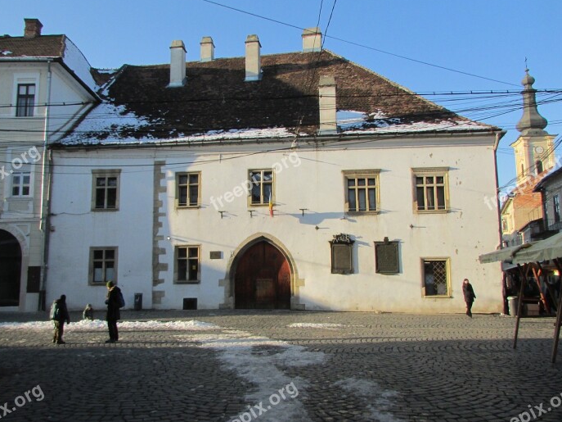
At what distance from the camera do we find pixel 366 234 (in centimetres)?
2208

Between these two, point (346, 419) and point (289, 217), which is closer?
point (346, 419)

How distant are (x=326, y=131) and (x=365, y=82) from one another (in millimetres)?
4982

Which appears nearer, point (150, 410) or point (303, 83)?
point (150, 410)

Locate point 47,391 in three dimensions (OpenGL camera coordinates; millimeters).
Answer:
(-3577, -2760, -7729)

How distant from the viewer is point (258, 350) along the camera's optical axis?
11222mm

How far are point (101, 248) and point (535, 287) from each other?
20.1m

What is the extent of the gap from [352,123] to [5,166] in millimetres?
16238

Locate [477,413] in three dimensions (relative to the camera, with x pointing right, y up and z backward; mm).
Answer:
(2469, -2541, -6397)

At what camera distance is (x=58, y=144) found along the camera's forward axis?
76.9ft

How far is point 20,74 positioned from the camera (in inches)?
934

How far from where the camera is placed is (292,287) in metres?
22.4

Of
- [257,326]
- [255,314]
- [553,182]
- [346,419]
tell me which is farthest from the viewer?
[553,182]

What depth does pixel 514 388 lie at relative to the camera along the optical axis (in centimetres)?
763

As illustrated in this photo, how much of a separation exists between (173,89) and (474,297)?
18.4 meters

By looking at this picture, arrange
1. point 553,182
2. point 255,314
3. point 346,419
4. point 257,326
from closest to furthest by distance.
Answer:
point 346,419
point 257,326
point 255,314
point 553,182

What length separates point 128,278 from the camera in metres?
22.8

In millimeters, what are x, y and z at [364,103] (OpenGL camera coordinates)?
(4079, 5243, -24694)

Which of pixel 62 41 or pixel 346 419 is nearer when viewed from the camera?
pixel 346 419

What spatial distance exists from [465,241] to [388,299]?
4.09 m

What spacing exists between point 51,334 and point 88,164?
10991mm

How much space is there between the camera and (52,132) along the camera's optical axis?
23813 mm

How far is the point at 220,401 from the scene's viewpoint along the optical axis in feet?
23.0
